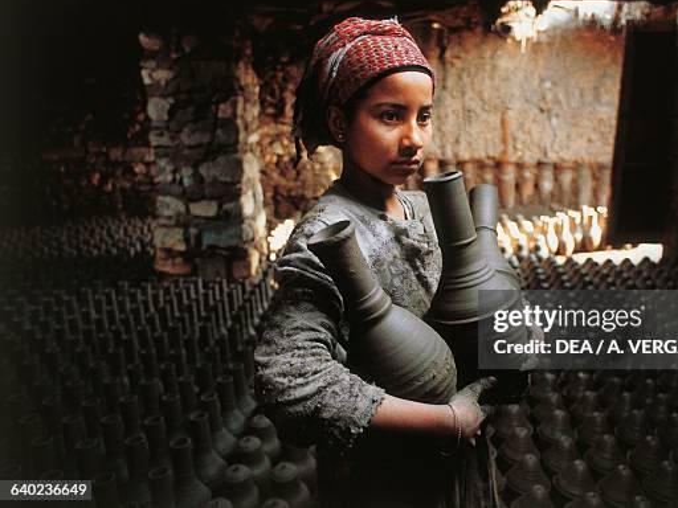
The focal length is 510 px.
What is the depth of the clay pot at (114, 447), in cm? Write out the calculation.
Endpoints: (111, 413), (119, 481)
Physical span ≈ 24.7 cm
Span in pixels = √((119 − 111)² + (481 − 413)²) = 68 px
Distance from the camera = focal length × physical span / span in pixels = 510 × 24.7 / 68 = 185.2 cm
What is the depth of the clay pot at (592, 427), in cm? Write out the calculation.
Endpoints: (589, 412), (589, 445)
Physical span ≈ 15.2 cm
Span in pixels = 445 − 412 = 33 px
Distance from the camera = focal length × physical span / span in pixels = 510 × 15.2 / 33 = 234.9 cm
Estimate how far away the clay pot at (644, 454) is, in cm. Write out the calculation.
Endpoints: (659, 439), (634, 470)
Physical span ≈ 16.2 cm
Span in pixels = √((659 − 634)² + (470 − 439)²) = 40 px
Distance from the camera = focal length × physical span / span in pixels = 510 × 16.2 / 40 = 206.6 cm
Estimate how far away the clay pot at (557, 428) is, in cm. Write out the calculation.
Endpoints: (535, 432), (571, 421)
Physical span ≈ 17.1 cm
Span in pixels = √((571 − 535)² + (432 − 421)²) = 38 px
Distance from the camera = focal length × physical span / span in pixels = 510 × 17.1 / 38 = 229.5 cm
